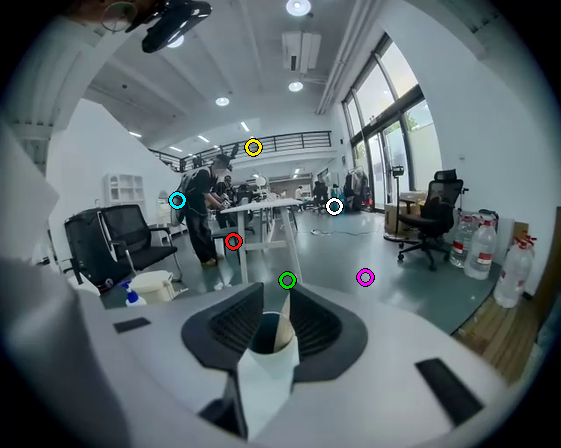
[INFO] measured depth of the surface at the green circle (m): 1.2
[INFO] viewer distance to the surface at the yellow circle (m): 5.4
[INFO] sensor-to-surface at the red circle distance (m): 2.5
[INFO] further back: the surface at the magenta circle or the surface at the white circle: surface at the white circle
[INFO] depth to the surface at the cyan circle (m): 1.4
